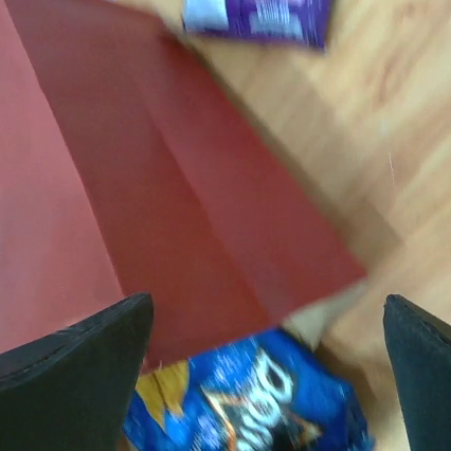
1. Does the purple packet seen at (298, 21) come before or after the image centre in a right-to-left scan?
before
2. If a hand at the photo's centre reaches for the purple packet seen at (298, 21), does it go left or right?
right
